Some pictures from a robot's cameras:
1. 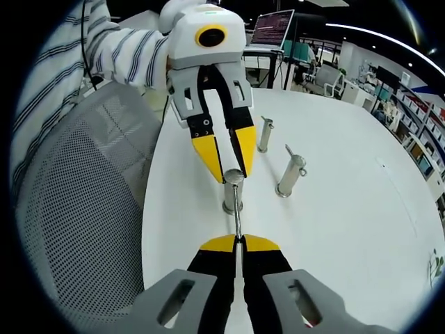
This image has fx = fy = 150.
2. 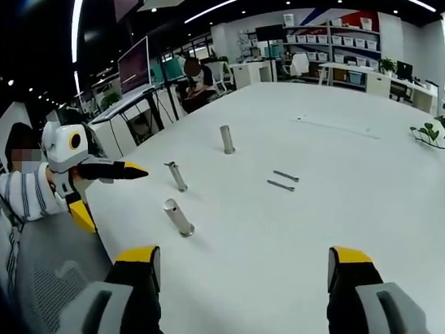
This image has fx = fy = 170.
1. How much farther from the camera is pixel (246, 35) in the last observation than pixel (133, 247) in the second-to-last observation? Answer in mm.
4361 mm
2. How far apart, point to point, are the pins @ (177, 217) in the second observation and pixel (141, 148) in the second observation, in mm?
449 mm
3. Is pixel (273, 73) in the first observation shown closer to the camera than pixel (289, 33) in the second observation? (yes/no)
yes
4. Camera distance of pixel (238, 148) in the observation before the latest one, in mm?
138 mm
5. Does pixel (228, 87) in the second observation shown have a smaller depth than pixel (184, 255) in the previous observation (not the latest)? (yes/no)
no
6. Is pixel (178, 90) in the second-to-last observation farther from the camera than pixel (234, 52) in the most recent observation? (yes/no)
no
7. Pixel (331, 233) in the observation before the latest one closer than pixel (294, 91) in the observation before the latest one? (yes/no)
yes
